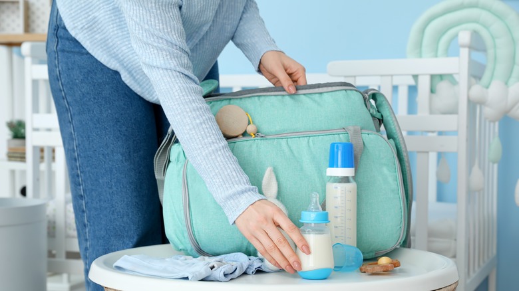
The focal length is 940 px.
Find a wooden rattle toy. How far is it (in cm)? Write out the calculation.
Position in the image: (235, 121)
Edge pixels: (216, 113), (257, 132)
Apparent size = sqrt((257 - 216)**2 + (132 - 113)**2) = 45 px
Real size ~ 8.5 cm
Distance = focal length * real size / apparent size = 940 * 8.5 / 45 = 177.6 cm
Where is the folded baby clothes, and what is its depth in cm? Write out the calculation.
Position in the image: (192, 267)
Edge pixels: (114, 266), (271, 270)
Apparent size = sqrt((271 - 114)**2 + (270 - 266)**2) = 157 px
Real size ~ 27.3 cm
Distance = focal length * real size / apparent size = 940 * 27.3 / 157 = 163.5 cm
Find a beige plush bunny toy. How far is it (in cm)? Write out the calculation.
Position in the image: (272, 197)
Edge pixels: (269, 167), (277, 269)
Apparent size = sqrt((277 - 269)**2 + (269 - 167)**2) = 102 px
Real size ~ 18.8 cm
Distance = focal length * real size / apparent size = 940 * 18.8 / 102 = 173.3 cm
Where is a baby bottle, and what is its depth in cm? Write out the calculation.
Position in the image: (342, 194)
Edge pixels: (339, 142), (343, 243)
Apparent size = sqrt((343 - 339)**2 + (243 - 142)**2) = 101 px
Real size ~ 18.2 cm
Distance = focal length * real size / apparent size = 940 * 18.2 / 101 = 169.4 cm
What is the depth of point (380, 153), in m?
1.77
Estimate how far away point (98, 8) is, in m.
1.91
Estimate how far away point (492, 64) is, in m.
2.51
